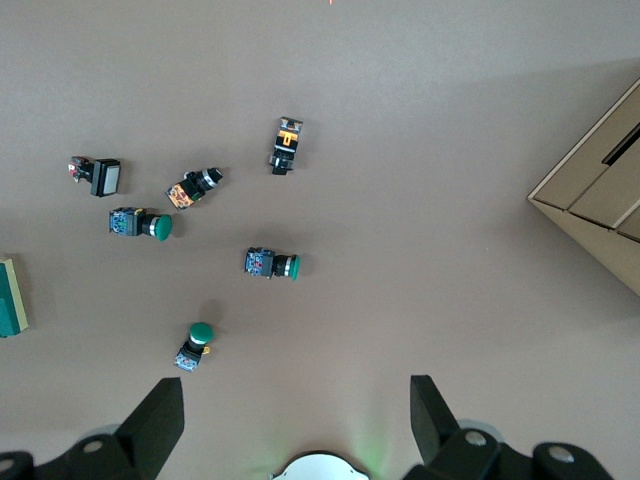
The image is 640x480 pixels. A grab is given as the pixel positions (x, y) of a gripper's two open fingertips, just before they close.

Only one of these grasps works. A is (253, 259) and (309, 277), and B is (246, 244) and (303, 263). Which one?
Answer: B

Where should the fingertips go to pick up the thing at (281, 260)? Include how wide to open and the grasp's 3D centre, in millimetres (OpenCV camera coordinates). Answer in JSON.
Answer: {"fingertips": [[243, 255], [302, 267]], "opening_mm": 90, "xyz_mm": [-75, 31, 588]}

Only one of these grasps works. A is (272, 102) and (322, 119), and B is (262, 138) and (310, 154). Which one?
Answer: B

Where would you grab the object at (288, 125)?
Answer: [[269, 142], [303, 153]]

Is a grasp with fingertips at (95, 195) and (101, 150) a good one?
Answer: Yes

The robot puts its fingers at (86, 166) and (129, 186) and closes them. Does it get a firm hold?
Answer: No

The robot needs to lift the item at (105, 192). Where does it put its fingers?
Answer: [[85, 148], [108, 202]]

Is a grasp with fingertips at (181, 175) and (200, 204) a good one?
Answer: Yes

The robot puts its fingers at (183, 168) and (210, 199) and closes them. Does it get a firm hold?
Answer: Yes

